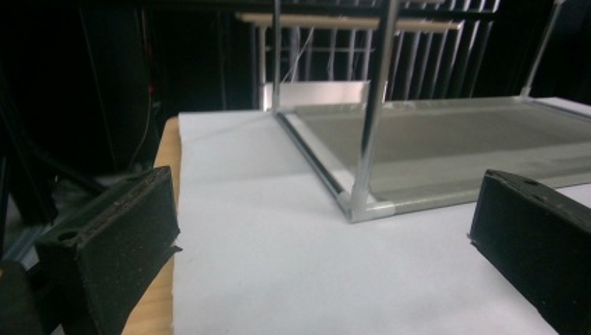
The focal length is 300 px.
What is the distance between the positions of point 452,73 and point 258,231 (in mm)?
2016

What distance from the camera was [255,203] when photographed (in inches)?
11.50

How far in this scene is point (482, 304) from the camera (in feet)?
0.637

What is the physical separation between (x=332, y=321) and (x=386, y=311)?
36mm

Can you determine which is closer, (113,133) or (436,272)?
(436,272)

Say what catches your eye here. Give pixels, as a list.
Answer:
- rack (370, 131)

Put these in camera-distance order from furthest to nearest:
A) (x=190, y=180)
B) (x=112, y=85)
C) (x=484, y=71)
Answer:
(x=484, y=71) → (x=112, y=85) → (x=190, y=180)

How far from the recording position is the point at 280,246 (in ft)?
0.794

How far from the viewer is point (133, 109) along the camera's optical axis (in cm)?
151.4

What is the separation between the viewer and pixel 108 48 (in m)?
1.373

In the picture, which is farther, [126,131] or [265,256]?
[126,131]

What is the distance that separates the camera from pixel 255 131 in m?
0.448

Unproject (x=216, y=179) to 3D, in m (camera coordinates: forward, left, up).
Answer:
(0.328, 0.085, -0.012)

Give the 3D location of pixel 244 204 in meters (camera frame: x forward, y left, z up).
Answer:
(0.290, 0.049, -0.035)

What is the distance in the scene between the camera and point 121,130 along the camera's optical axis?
5.063 ft

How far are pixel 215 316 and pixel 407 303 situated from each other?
4.82 inches

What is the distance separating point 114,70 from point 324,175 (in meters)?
1.474

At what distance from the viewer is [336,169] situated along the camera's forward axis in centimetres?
35.2
